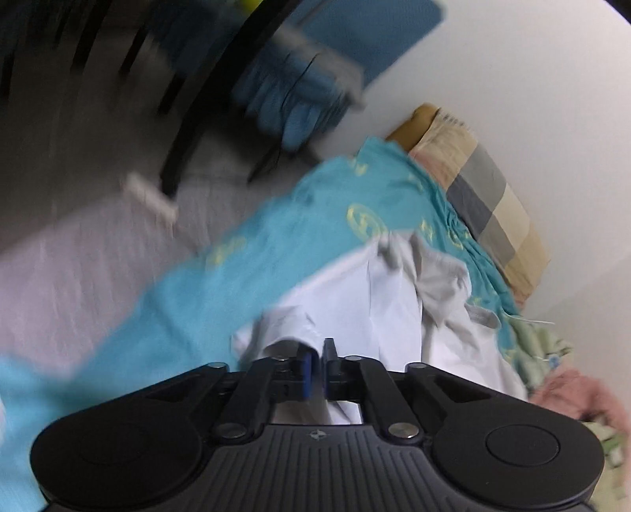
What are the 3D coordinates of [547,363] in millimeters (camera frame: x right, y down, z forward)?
(587, 228, 563)

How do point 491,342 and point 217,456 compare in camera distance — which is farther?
point 491,342

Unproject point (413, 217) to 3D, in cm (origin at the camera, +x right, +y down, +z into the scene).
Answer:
(17.5, -10.6, 51.7)

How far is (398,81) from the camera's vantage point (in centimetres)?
94.1

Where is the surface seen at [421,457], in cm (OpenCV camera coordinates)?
(2.1, 3.8, 5.0)

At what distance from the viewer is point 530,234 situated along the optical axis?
34.09 inches

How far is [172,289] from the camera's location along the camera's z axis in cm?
19.3

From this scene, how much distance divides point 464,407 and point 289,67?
2.750ft

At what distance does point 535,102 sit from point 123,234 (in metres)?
1.424

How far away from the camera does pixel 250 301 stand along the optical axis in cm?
20.6

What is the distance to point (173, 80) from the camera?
2.352 ft

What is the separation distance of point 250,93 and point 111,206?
0.501 meters

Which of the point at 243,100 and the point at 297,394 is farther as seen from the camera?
the point at 243,100

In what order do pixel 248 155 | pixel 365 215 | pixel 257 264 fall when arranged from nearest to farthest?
pixel 257 264, pixel 365 215, pixel 248 155

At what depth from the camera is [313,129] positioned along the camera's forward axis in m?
0.781

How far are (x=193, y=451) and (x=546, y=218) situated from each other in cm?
139.0

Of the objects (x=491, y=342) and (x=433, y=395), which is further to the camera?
(x=491, y=342)

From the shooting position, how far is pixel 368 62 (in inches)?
35.37

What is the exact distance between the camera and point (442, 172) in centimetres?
77.1

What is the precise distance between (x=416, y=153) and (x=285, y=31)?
54.9 centimetres

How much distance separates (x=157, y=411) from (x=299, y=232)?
24.1 cm

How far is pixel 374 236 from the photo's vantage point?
36.8 centimetres

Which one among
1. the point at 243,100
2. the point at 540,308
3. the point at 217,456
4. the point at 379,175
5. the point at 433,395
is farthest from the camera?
the point at 540,308
